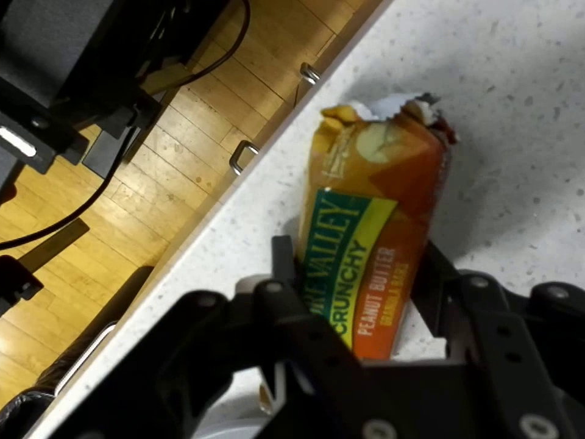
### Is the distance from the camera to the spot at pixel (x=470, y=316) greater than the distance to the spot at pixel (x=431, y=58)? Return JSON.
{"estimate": false}

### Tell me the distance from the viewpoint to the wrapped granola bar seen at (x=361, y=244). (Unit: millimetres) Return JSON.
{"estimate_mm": 142}

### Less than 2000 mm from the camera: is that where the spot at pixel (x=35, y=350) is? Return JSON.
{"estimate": true}

